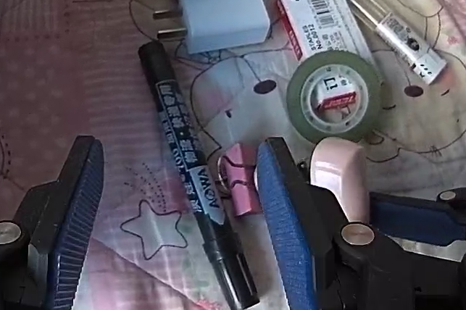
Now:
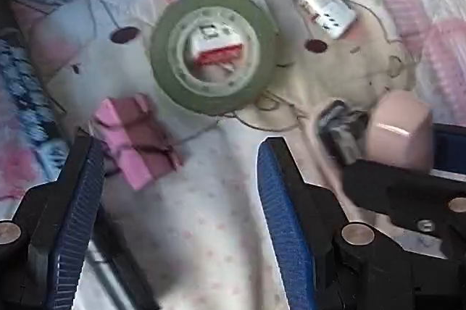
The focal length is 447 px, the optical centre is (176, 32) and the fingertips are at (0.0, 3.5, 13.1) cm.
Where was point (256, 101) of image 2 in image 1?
[367, 137]
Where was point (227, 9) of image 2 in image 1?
[344, 66]
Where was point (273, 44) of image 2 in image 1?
[379, 91]
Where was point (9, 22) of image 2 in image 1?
[168, 75]
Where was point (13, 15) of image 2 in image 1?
[173, 71]
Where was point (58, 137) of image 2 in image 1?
[204, 163]
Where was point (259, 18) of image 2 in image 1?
[367, 71]
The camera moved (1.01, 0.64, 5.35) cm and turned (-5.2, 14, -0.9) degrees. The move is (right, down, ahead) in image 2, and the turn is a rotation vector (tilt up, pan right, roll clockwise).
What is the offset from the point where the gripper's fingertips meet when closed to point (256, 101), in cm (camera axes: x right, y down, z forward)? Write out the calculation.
Same point in image 1: (367, 137)
Lens distortion: too large to triangulate
Depth ≈ 18.0 cm
Right of the camera = (x - centre x) * depth / focal length = (256 - 176) * 18.0 / 447 = 3.2 cm
Down from the camera = (y - centre y) * depth / focal length = (101 - 32) * 18.0 / 447 = 2.8 cm
From the fingertips = (right, down, depth) - fingertips = (3.2, 2.8, 18.0) - (0.0, 3.5, 13.1) = (3.2, -0.7, 4.9) cm
Would closing now pinch that exact spot? no
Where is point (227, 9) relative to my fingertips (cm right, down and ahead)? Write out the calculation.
Same point in image 1: (344, 66)
Lens distortion: too large to triangulate
Depth ≈ 18.0 cm
Right of the camera = (x - centre x) * depth / focal length = (227 - 176) * 18.0 / 447 = 2.1 cm
Down from the camera = (y - centre y) * depth / focal length = (9 - 32) * 18.0 / 447 = -0.9 cm
From the fingertips = (right, down, depth) - fingertips = (2.1, -0.9, 18.0) - (0.0, 3.5, 13.1) = (2.1, -4.4, 4.9) cm
Would closing now pinch that exact spot? no
